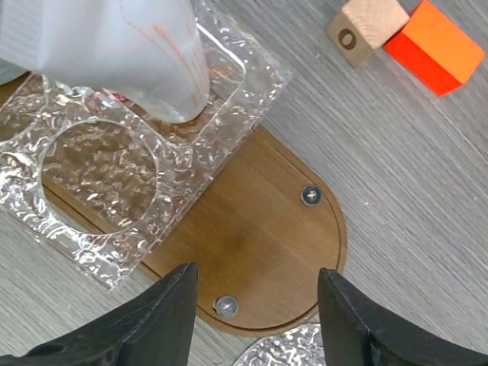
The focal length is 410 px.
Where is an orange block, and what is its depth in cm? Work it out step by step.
Location: (433, 48)
Edge pixels: (406, 25), (468, 78)
Size in pixels = √((468 − 406)² + (78 − 25)²) = 82 px
Actual size ≈ 4.9 cm
Depth = focal length × actual size / size in pixels = 410 × 4.9 / 82 = 24.5 cm
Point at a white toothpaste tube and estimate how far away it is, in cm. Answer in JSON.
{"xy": [119, 47], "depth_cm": 7.1}
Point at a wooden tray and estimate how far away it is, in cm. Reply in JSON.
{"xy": [259, 240], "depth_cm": 22.5}
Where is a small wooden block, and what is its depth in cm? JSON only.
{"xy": [371, 19], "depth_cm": 22.9}
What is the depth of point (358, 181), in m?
0.26
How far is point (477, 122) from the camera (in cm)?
27.4
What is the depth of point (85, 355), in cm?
7.2
